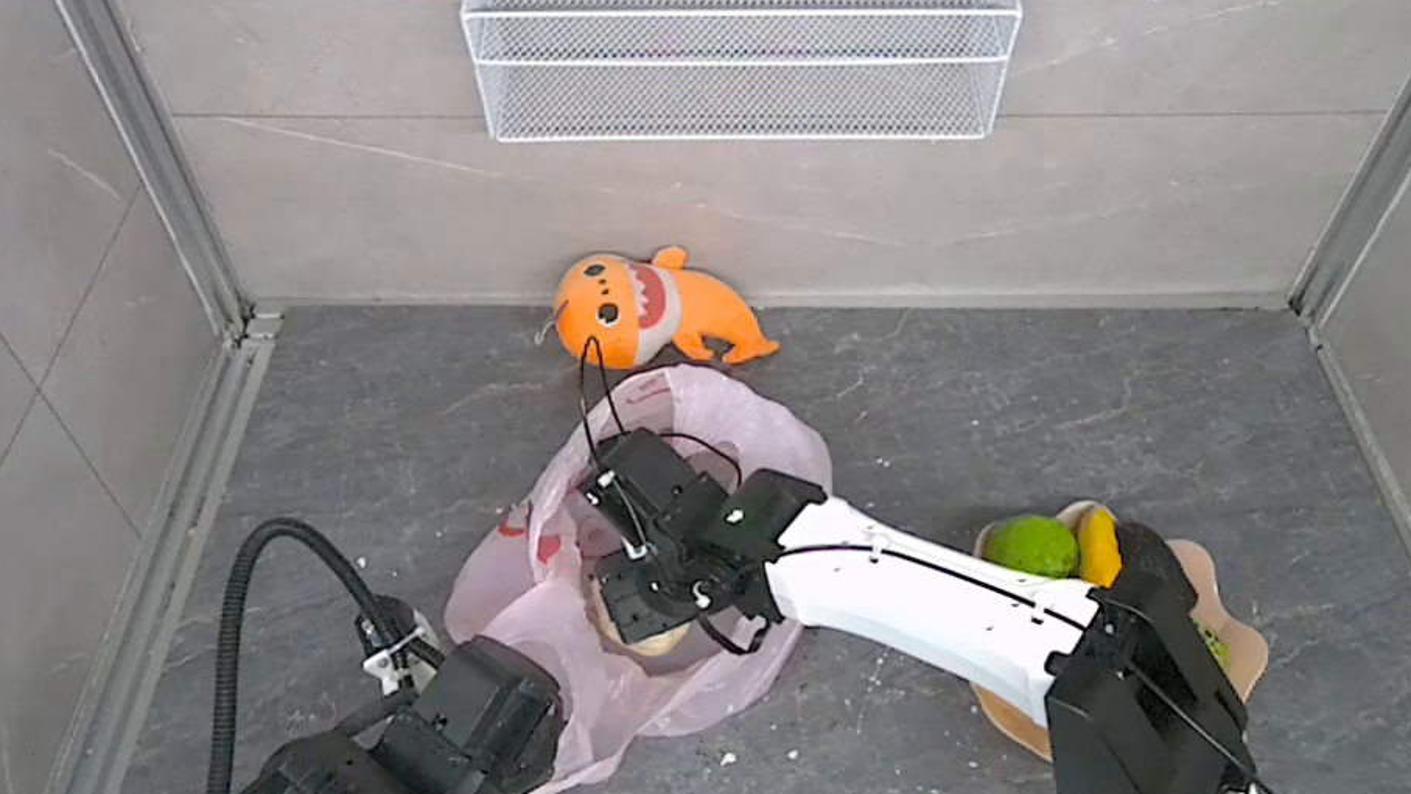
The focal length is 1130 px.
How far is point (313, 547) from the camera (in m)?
0.653
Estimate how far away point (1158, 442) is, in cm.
111.9
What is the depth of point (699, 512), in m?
0.716
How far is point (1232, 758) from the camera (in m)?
0.571
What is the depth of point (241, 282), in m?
1.250
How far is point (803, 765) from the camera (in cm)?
90.9
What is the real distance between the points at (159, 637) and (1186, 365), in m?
1.035
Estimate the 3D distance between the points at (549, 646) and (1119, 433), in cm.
63.1
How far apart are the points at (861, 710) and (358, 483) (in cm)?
51.8
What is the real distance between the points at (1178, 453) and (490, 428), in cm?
67.8
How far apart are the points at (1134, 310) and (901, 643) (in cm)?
74.5
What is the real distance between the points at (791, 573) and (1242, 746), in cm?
24.6
